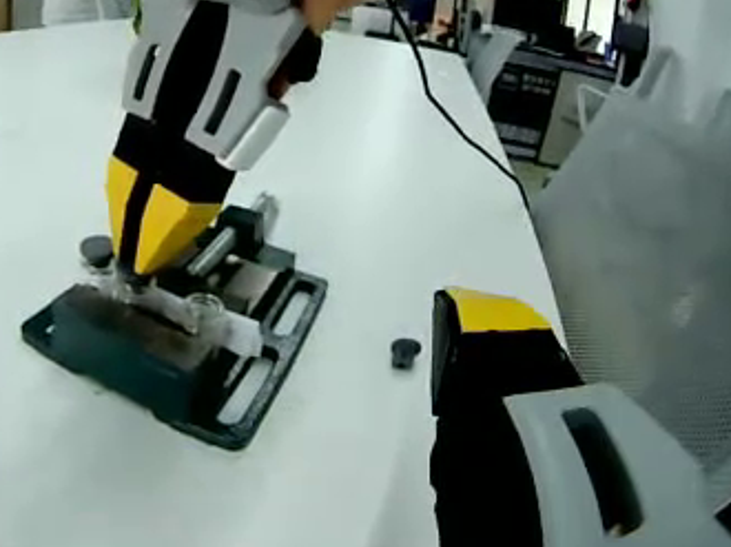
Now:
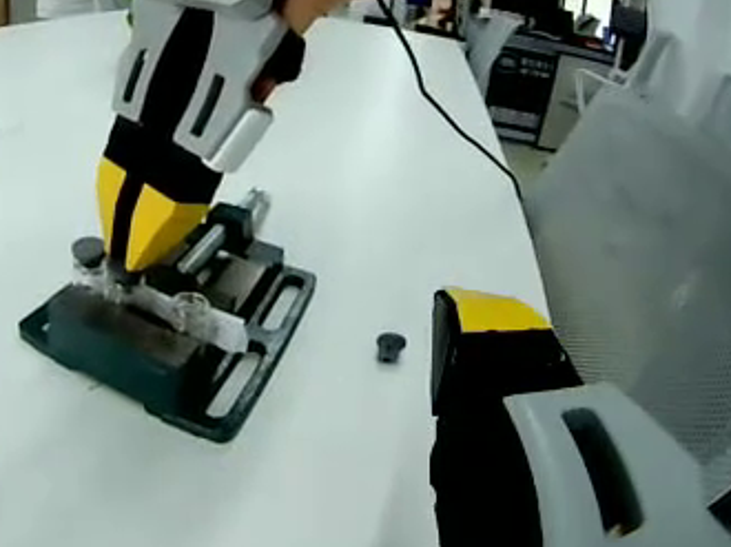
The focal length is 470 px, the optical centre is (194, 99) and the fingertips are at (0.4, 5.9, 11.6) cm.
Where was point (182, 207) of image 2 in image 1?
[195, 206]
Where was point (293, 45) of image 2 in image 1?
[310, 42]
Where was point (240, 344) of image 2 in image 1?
[253, 348]
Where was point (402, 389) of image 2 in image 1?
[412, 394]
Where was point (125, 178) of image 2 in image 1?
[136, 177]
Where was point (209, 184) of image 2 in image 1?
[222, 183]
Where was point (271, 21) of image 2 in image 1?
[290, 15]
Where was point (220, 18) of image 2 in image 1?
[236, 13]
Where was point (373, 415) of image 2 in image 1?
[384, 421]
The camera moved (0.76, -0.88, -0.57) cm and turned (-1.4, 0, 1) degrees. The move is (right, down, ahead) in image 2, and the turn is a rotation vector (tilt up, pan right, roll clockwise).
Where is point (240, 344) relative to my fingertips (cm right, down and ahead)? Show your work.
Same point in image 1: (253, 348)
Lens distortion: too large to triangulate
Depth ≈ 21.8 cm
Right of the camera ≈ 2.4 cm
Down from the camera ≈ 12.6 cm
Offset = (right, down, depth) - fingertips = (2.4, 12.6, 21.8) - (0.4, 5.9, 11.6) = (2.0, 6.7, 10.2) cm
Is that point where the fingertips would close? no
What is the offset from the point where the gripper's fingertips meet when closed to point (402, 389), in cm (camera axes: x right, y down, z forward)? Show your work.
Same point in image 1: (412, 394)
Lens distortion: too large to triangulate
Depth ≈ 21.9 cm
Right of the camera ≈ 12.3 cm
Down from the camera ≈ 17.2 cm
Offset = (right, down, depth) - fingertips = (12.3, 17.2, 21.9) - (0.4, 5.9, 11.6) = (11.9, 11.3, 10.3) cm
Is that point where the fingertips would close? no
